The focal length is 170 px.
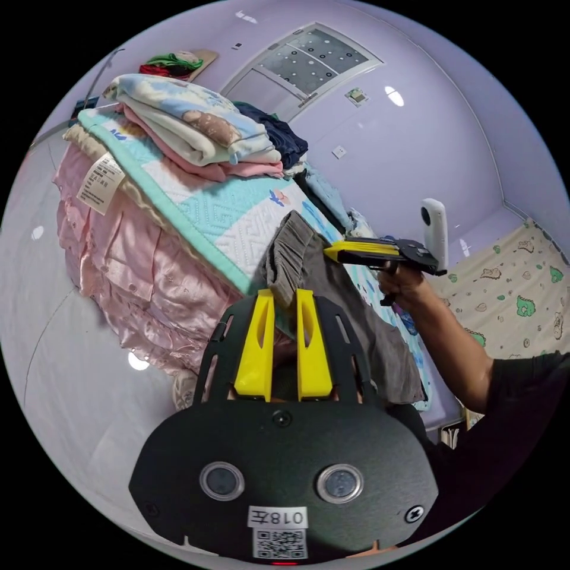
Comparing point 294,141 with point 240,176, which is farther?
point 294,141

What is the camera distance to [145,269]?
237mm

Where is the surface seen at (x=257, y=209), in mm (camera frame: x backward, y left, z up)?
(-318, 61, 165)

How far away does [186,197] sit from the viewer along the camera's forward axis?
206 millimetres

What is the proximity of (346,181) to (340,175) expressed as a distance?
108 mm

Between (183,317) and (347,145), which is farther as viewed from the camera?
(347,145)

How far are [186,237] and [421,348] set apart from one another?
237.6cm

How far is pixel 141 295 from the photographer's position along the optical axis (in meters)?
0.272

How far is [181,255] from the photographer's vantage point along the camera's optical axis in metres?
0.238

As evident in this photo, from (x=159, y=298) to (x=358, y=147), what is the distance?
2.392 m

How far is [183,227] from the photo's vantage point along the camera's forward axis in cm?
20.0

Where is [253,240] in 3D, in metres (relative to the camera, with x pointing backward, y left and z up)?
(-0.284, 0.059, 0.086)

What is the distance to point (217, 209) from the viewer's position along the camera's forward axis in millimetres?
245

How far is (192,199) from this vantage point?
21.4 cm

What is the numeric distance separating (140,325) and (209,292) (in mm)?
340

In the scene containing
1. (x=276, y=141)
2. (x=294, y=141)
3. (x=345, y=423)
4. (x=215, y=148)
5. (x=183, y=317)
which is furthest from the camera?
(x=294, y=141)

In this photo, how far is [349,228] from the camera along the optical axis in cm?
95.5

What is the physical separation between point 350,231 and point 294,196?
1.751 feet

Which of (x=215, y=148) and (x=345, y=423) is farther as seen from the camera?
(x=215, y=148)

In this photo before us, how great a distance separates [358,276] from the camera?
796mm

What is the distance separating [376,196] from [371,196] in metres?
0.068

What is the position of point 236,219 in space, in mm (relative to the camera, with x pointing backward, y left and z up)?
(-269, 89, 122)

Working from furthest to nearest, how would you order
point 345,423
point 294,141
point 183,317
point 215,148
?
1. point 294,141
2. point 183,317
3. point 215,148
4. point 345,423
